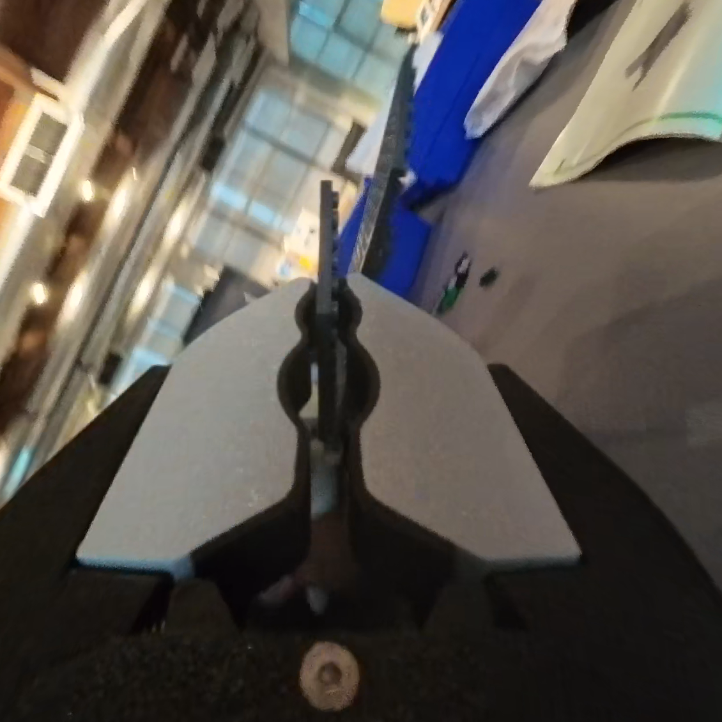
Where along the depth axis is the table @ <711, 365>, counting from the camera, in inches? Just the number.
7.0
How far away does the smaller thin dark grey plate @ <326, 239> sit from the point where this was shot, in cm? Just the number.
11.9
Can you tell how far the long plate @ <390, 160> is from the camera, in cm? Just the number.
13.7
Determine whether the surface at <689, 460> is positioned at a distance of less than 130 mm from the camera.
No.
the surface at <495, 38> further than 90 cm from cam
No.
